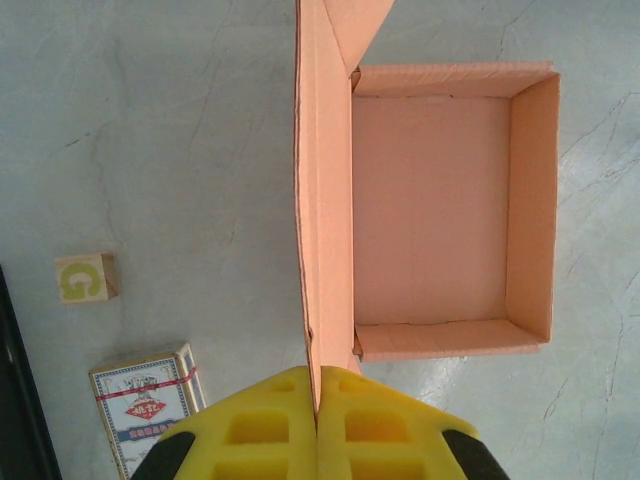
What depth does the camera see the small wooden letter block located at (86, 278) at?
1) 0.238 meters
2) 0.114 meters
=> 1) 0.238 meters
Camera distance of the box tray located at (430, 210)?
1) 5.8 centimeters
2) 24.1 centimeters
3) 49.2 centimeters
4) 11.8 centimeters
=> 2) 24.1 centimeters
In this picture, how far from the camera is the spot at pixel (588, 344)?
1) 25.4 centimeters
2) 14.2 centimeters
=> 1) 25.4 centimeters
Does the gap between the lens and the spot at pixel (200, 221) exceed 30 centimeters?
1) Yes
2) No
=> 2) No
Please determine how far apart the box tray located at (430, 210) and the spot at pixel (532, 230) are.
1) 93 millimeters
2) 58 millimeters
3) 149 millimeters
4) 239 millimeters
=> 2) 58 millimeters
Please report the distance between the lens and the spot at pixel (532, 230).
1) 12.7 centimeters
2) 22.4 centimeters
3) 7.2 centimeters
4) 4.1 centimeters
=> 2) 22.4 centimeters
